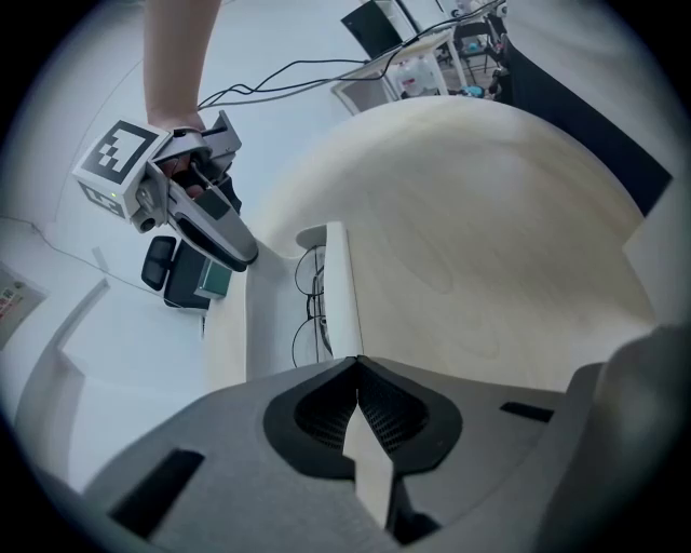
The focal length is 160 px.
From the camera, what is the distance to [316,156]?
0.33 m

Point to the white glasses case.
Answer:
(270, 323)

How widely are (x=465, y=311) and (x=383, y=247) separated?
0.263 feet

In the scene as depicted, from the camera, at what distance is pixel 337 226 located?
6.36 inches

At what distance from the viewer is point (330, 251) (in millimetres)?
151

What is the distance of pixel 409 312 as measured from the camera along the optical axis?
0.11m

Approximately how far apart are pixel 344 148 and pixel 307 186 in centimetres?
10.1

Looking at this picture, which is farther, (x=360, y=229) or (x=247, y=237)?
(x=360, y=229)

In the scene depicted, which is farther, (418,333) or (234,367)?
(234,367)

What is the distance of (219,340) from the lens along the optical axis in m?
0.34

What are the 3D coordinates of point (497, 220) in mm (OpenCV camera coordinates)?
(102, -40, 87)

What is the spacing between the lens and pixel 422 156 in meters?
0.14

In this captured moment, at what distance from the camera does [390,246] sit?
13.4cm

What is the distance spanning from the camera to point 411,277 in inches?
4.50

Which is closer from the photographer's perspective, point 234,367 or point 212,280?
point 234,367

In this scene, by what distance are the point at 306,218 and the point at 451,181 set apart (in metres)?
0.20

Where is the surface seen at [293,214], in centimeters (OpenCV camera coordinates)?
(-10.2, -11.5, 27.6)

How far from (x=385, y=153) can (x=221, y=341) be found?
507 mm
